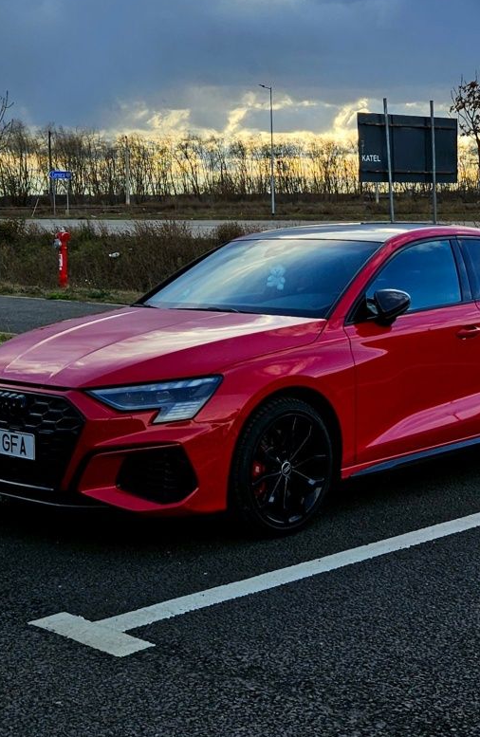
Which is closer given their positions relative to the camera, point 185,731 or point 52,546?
point 185,731

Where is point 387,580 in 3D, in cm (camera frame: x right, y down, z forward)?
(62, 90, 528)

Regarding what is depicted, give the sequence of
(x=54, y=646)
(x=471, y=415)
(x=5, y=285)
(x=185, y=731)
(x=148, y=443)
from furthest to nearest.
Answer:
(x=5, y=285)
(x=471, y=415)
(x=148, y=443)
(x=54, y=646)
(x=185, y=731)

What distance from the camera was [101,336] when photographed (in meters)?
6.36

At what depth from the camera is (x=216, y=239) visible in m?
28.8

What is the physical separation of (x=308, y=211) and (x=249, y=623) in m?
57.5

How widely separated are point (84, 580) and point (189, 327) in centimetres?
151

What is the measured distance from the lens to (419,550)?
574 cm

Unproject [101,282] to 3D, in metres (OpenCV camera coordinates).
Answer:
(-2.90, -1.80, 26.86)

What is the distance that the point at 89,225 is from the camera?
3510cm

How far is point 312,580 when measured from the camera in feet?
17.4

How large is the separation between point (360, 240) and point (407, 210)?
51.5 meters

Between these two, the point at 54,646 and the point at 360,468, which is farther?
the point at 360,468

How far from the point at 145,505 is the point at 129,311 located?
5.44 ft

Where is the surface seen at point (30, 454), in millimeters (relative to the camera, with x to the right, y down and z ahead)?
(-944, 393, 5782)

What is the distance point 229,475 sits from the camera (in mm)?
5766

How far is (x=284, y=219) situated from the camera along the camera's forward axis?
52150 millimetres

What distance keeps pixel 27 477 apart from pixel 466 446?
2.56 metres

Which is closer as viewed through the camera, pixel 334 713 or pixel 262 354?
pixel 334 713

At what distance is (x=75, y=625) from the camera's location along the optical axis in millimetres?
4759

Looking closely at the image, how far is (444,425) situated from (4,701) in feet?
11.3

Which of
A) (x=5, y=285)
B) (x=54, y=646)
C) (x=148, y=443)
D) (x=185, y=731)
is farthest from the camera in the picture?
(x=5, y=285)

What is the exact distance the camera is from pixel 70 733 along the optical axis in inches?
148
